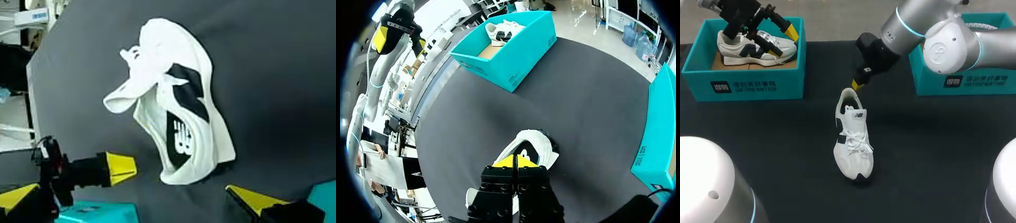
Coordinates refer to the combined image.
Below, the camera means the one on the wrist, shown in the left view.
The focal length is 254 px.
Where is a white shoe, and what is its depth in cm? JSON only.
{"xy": [173, 101], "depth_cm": 35.6}
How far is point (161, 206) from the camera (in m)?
0.499
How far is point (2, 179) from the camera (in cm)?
26.2
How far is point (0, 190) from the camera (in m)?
0.256
